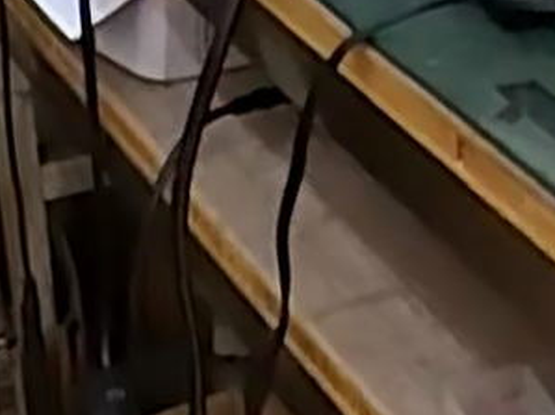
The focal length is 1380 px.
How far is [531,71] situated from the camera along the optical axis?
1.432ft

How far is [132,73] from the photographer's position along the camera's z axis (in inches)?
28.46

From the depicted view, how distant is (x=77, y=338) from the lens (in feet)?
3.987

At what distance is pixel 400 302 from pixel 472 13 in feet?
0.536

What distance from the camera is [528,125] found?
40.9 cm

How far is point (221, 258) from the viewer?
607 mm

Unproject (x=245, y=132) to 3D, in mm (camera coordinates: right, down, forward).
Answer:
(-15, -37, 685)

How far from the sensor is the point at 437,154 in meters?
0.422

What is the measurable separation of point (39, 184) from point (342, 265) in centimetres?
43.1

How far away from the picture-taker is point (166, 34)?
27.78 inches

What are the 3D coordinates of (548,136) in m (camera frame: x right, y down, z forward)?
(0.081, -0.021, 0.407)

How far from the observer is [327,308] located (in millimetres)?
573

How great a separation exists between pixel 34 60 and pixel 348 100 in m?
0.388

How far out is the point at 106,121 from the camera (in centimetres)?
72.0

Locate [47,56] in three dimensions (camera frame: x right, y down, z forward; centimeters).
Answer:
(-12.5, -8.3, 78.0)
